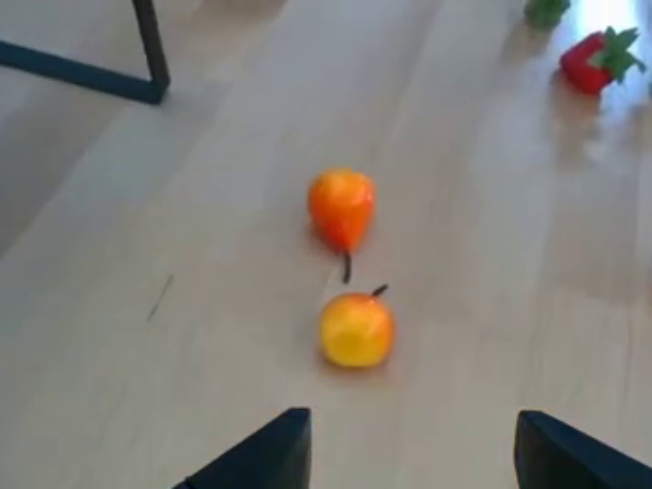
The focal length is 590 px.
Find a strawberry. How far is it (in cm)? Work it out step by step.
Location: (597, 61)
Opposite edges: (590, 34), (615, 81)
Apparent size = √((615 − 590)² + (81 − 34)²) = 53 px
True size ≈ 3.1 cm
Distance from the camera = focal length × true size ÷ apparent size = 590 × 3.1 ÷ 53 = 34.5 cm
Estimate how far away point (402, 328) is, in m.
0.263
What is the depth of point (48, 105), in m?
0.313
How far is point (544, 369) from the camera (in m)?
0.260
